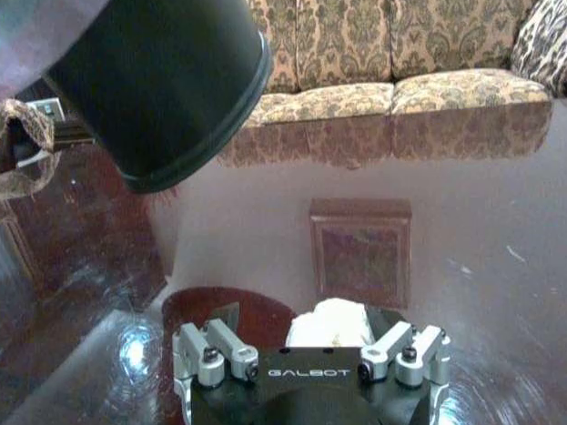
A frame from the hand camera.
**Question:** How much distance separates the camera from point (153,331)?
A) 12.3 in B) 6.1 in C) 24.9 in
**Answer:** A

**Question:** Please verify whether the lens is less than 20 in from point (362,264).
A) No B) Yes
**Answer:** B

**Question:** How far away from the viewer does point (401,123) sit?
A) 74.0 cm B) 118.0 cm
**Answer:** A

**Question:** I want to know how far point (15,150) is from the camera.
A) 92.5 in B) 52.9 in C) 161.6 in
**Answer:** B

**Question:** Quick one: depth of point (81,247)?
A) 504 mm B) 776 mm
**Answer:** A

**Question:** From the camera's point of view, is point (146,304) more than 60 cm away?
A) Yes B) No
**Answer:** B

